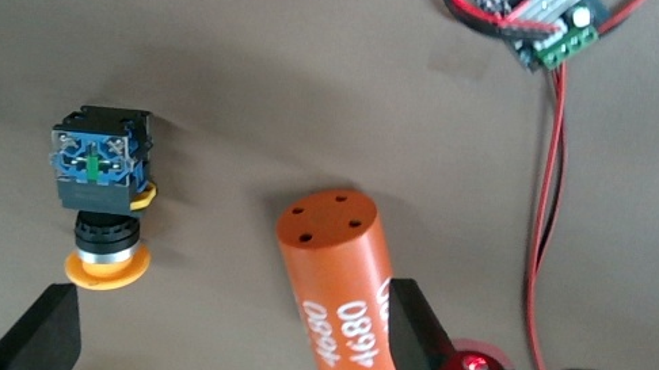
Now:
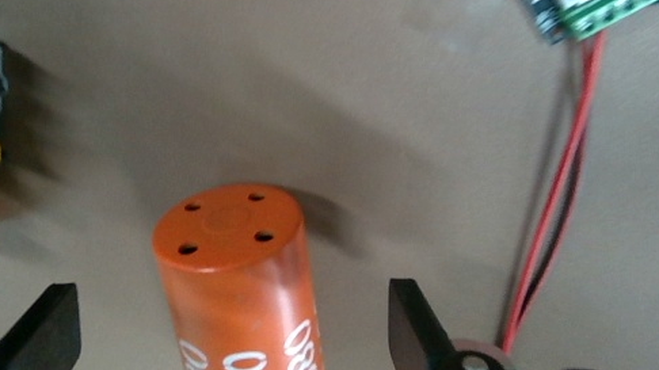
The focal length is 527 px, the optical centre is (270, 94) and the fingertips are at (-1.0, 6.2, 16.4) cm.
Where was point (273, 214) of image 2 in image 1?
[357, 208]
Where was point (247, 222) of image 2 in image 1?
[341, 216]
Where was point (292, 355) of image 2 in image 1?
[381, 303]
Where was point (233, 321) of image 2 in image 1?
[342, 283]
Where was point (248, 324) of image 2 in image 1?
[352, 283]
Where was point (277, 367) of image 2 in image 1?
[373, 312]
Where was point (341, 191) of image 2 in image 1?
[399, 187]
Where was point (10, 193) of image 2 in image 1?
[158, 217]
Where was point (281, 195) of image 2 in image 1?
[358, 195]
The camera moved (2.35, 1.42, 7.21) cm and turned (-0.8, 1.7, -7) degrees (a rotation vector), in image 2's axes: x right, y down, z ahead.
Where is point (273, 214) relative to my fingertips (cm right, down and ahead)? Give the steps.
Match in image 1: (357, 208)
Lens distortion: small
With the camera's turn undone = (357, 208) rotated by (0.8, -1.7, 7) degrees = (327, 209)
Shift in x = 327 - 273 = 54 px
Pixels from centre = 327 - 270 = 57 px
Depth = (focal length * move right - pixels from centre * move ahead) / shift = (527 * 2.35 - 57 * 7.21) / 54 = (1238.45 - 410.97) / 54 = 827.48 / 54 = 15.3 cm
Right of the camera = (x - centre x) * depth / focal length = (273 - 270) * 15.3 / 527 = 0.1 cm
Down from the camera = (y - centre y) * depth / focal length = (214 - 94) * 15.3 / 527 = 3.5 cm
Offset = (right, down, depth) - fingertips = (0.1, 3.5, 15.3) - (-1.0, 6.2, 16.4) = (1.1, -2.7, -1.1) cm
If I closed now, would that point be between the fingertips? no
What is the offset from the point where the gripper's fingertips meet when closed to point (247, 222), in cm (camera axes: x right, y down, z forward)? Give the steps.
Match in image 1: (341, 216)
Lens distortion: small
With the camera's turn undone = (341, 216) rotated by (0.8, -1.7, 7) degrees = (310, 215)
Shift in x = 310 - 247 = 63 px
Pixels from centre = 310 - 270 = 40 px
Depth = (focal length * move right - pixels from centre * move ahead) / shift = (527 * 2.35 - 40 * 7.21) / 63 = (1238.45 - 288.4) / 63 = 950.05 / 63 = 15.1 cm
Right of the camera = (x - centre x) * depth / focal length = (247 - 270) * 15.1 / 527 = -0.7 cm
Down from the camera = (y - centre y) * depth / focal length = (222 - 94) * 15.1 / 527 = 3.7 cm
Offset = (right, down, depth) - fingertips = (-0.7, 3.7, 15.1) - (-1.0, 6.2, 16.4) = (0.3, -2.5, -1.3) cm
If I closed now, would that point be between the fingertips? no
